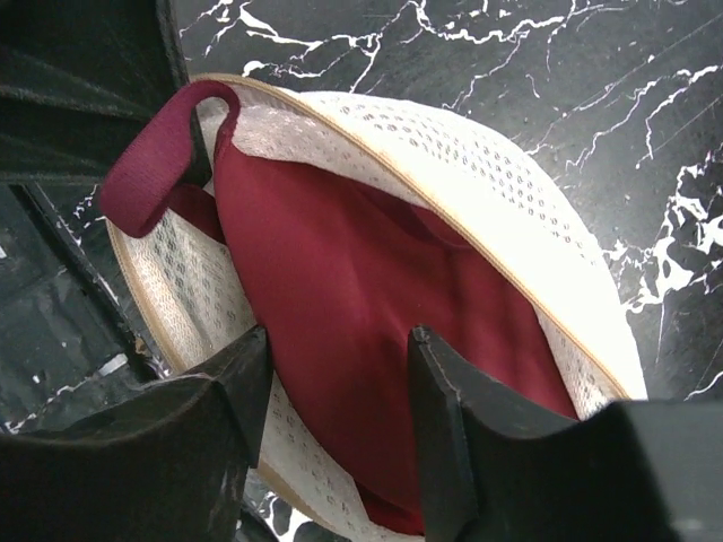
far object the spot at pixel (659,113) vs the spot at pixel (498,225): the spot at pixel (659,113)
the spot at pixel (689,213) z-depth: 10 inches
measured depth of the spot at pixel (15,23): 4 inches
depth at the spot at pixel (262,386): 5 inches
